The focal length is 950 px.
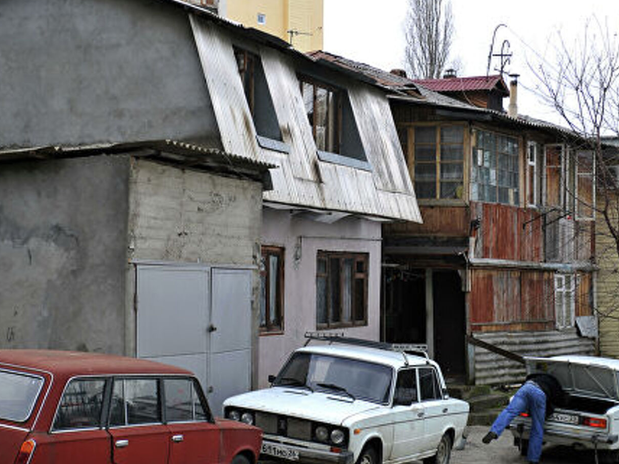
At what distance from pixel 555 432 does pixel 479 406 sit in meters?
4.84

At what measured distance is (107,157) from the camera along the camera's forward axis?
1176cm

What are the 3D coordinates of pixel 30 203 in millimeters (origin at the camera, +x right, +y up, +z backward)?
(-3645, 376, -12471)

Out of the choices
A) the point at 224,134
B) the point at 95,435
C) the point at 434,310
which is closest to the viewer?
the point at 95,435

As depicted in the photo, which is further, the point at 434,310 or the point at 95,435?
the point at 434,310

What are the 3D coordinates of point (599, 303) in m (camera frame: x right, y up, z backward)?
(8.21, -2.02, -26.99)

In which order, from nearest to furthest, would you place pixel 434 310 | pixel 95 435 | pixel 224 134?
1. pixel 95 435
2. pixel 224 134
3. pixel 434 310

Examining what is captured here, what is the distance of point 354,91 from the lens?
18296 millimetres

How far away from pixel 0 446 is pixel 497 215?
15.9 metres

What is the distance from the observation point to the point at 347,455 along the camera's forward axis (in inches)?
418

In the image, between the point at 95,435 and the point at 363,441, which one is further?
the point at 363,441

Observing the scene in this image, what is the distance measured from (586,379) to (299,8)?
30.1 m

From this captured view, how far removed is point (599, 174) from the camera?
20.5 meters

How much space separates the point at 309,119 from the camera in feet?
56.4

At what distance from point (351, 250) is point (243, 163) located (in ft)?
17.8

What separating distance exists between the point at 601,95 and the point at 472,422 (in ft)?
21.9

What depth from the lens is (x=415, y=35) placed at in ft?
131

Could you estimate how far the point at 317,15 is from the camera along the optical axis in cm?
4283

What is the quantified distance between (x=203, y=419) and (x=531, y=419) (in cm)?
675

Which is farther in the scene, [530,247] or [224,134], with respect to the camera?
[530,247]

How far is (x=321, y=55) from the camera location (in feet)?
71.8

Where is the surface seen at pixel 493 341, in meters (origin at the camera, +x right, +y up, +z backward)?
(4.16, -2.47, -21.58)

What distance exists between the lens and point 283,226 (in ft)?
52.2
